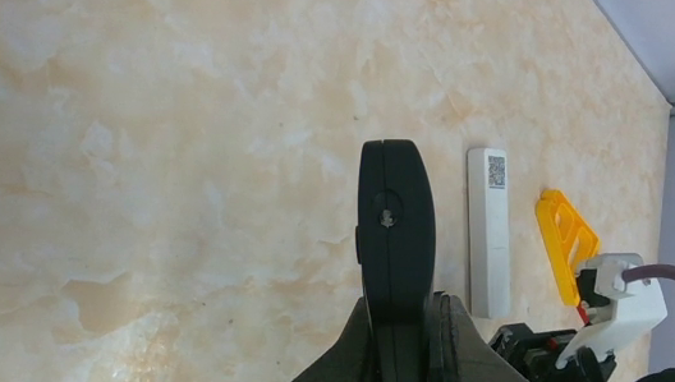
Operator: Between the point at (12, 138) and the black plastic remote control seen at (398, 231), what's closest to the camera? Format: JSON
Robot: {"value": "black plastic remote control seen at (398, 231)"}
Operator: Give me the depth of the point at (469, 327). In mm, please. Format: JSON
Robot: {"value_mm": 121}
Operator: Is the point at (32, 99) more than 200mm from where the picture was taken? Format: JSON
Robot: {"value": true}
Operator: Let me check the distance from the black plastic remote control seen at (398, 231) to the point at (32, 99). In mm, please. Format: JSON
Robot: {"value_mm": 232}
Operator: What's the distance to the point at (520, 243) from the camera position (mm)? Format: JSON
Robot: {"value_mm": 535}
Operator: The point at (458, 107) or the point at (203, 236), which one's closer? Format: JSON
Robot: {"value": "point at (203, 236)"}
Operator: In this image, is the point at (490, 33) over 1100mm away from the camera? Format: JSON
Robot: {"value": false}
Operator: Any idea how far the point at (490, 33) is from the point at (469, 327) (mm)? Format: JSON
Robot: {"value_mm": 450}
